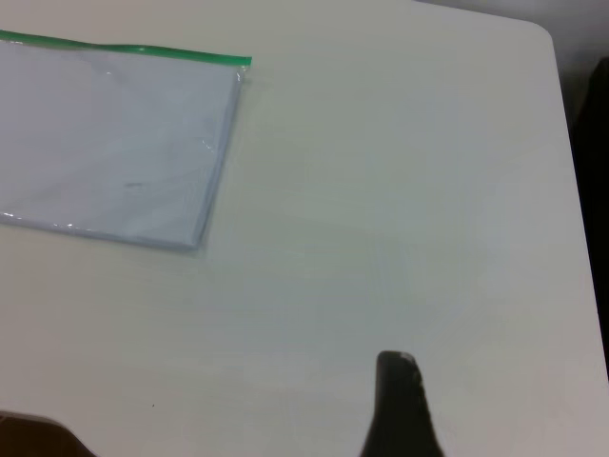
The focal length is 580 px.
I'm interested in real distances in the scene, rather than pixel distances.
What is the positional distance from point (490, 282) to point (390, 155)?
162mm

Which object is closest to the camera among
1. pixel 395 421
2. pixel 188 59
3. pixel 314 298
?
pixel 395 421

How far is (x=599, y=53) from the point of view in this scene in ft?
2.56

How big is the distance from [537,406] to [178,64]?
48.0 cm

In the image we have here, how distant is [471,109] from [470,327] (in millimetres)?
260

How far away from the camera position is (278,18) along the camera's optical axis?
682 millimetres

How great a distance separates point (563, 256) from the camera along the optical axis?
0.55 meters

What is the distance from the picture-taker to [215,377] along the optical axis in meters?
0.46

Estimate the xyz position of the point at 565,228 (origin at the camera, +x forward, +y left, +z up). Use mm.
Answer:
(571, -260, 4)

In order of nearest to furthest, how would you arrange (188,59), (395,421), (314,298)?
(395,421) < (314,298) < (188,59)

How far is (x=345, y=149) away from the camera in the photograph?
1.941 ft

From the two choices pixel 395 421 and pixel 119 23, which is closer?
pixel 395 421

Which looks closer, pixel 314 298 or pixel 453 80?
pixel 314 298

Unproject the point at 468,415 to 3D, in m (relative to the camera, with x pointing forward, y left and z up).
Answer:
(0.465, -0.135, -0.145)

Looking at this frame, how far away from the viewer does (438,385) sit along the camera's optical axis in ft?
1.56

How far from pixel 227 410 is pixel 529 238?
32.6 centimetres

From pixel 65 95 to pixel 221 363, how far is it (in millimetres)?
321

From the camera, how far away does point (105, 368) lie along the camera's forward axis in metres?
0.45

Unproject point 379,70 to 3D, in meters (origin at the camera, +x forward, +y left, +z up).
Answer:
(0.656, -0.090, 0.184)

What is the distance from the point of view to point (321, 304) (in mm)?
501

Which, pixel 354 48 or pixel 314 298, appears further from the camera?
pixel 354 48

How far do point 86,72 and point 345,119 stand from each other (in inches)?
10.77

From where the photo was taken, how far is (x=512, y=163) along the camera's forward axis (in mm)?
606
